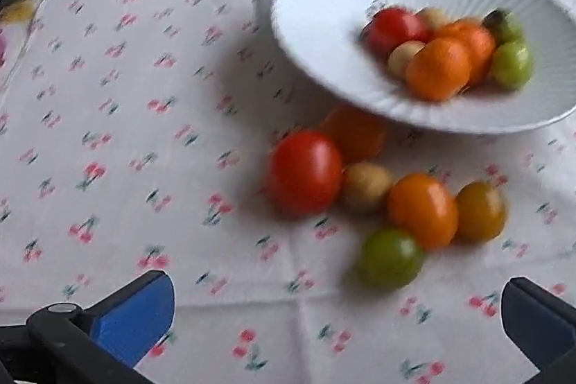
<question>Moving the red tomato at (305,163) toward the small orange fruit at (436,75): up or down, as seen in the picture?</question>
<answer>Up.</answer>
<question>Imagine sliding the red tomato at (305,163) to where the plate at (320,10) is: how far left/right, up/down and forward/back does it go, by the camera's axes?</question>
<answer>Right 0.4 cm, up 10.3 cm and forward 9.5 cm.</answer>
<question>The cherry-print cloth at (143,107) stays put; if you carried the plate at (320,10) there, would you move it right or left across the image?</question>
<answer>Left.</answer>
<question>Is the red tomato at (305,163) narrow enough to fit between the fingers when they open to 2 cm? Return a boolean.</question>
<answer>False</answer>
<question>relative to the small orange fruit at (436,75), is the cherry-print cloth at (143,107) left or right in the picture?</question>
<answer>Left.</answer>
